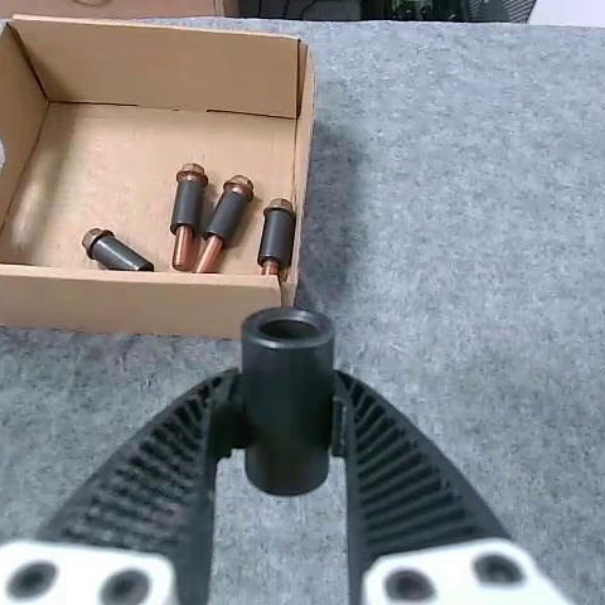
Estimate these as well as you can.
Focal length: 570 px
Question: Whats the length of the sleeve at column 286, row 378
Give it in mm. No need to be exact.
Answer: roughly 44 millimeters

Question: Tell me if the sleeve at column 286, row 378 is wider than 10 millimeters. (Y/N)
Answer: Y

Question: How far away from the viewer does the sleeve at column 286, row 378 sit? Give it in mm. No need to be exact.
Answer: roughly 122 millimeters

